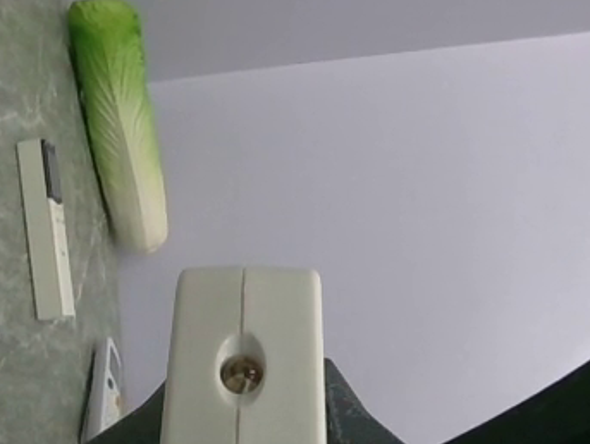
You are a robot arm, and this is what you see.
which of the point at x=116, y=104 and the point at x=320, y=105 does the camera see from farther away
Answer in a sentence.
Answer: From the camera's viewpoint, the farther of the point at x=116, y=104 and the point at x=320, y=105 is the point at x=320, y=105.
which of the point at x=417, y=24 and the point at x=73, y=88 does the camera see from farther away
Answer in a sentence.
Answer: From the camera's viewpoint, the farther of the point at x=417, y=24 and the point at x=73, y=88 is the point at x=417, y=24.
Work out how far the point at x=320, y=105 is from the point at x=417, y=24. Report lengths in mm. Answer in a sentence.
Answer: The direct distance between the point at x=320, y=105 and the point at x=417, y=24 works out to 171 mm.
Please compute the straight-line distance between the point at x=116, y=104 and the point at x=439, y=71. Report lengths in mm. Answer in a sentence.
Answer: The straight-line distance between the point at x=116, y=104 and the point at x=439, y=71 is 471 mm.
Let me know the depth of the point at x=556, y=296. Report lengths in mm. Answer in a sentence.
Answer: The estimated depth of the point at x=556, y=296 from the camera is 892 mm.
Give the 3D distance separating the point at x=479, y=176 and the point at x=73, y=88. Report lengths in mm. Answer in a sentence.
Answer: Measured in 3D, the distance from the point at x=479, y=176 to the point at x=73, y=88 is 540 mm.
From where this photo was taken, how far away is the point at x=439, y=71 in mm? Answer in a sentence.
Answer: The distance from the camera to the point at x=439, y=71 is 996 mm.
I'd like the distance from the camera to the point at x=479, y=176. Report lengths in mm. Tell me briefly.
Answer: The camera depth at the point at x=479, y=176 is 944 mm.
